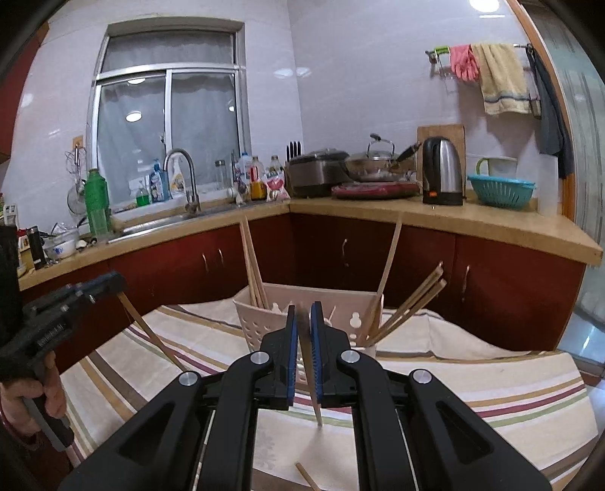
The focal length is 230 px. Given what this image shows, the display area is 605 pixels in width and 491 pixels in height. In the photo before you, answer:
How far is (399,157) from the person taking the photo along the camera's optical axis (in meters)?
0.71

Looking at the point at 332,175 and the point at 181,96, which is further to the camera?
the point at 181,96

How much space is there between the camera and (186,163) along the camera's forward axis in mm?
1221

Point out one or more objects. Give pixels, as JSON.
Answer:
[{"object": "pale pink perforated utensil holder", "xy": [324, 302]}]

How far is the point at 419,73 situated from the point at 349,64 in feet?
1.62

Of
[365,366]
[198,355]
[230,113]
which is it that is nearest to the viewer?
[365,366]

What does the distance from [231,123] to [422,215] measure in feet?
4.89

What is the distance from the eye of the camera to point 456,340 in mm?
358

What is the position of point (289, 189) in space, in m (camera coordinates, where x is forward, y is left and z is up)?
(1.236, 0.077, 0.361)

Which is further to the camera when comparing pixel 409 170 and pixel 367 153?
pixel 409 170

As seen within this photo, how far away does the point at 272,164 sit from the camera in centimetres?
128.8

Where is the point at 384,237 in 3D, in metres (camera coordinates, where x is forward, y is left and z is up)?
(0.656, -0.240, 0.051)

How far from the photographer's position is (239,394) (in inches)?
2.23

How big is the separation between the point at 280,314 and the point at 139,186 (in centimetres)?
135.7

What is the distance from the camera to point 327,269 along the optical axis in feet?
3.02

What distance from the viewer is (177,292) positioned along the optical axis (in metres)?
0.77

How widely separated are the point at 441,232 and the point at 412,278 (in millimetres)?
165

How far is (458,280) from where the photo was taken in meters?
0.49
